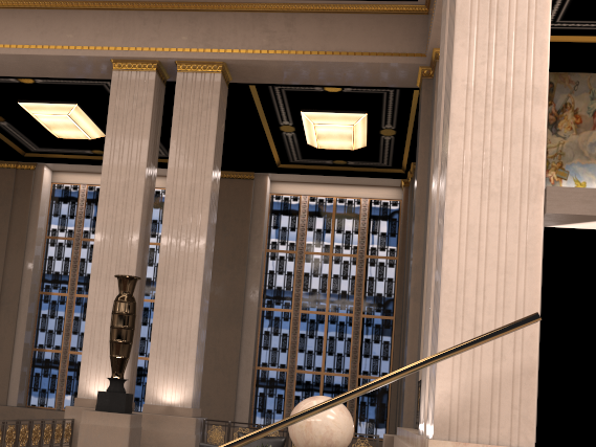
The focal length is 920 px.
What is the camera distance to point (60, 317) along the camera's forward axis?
21.1 metres

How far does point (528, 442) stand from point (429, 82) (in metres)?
8.16

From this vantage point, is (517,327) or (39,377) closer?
(517,327)

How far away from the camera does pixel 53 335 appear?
21040 millimetres

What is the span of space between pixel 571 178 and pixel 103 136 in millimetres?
9865

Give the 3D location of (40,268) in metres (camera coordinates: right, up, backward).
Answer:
(-6.08, -1.06, -21.30)

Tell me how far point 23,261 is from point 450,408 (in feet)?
52.4

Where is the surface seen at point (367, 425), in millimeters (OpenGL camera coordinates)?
(1494, -4410, -20173)

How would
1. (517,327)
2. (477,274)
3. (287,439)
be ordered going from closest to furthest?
(517,327)
(477,274)
(287,439)

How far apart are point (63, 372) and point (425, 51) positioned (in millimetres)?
11683

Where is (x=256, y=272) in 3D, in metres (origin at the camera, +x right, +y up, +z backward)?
(-0.94, -1.10, -20.43)

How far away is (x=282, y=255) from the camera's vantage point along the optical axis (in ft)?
69.1

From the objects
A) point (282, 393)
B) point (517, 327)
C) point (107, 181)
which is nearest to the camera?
point (517, 327)

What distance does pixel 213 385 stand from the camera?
19915 mm

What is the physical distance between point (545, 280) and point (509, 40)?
14.1 m

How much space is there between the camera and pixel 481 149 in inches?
279

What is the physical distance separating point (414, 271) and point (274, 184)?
27.6ft

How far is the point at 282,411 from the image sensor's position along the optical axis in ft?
66.8

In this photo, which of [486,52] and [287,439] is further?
[287,439]

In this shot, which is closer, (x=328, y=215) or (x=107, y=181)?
(x=107, y=181)

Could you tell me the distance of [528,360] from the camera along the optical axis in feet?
22.1

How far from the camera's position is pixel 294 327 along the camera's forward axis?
20.7 meters

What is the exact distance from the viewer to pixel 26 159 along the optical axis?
21102 mm
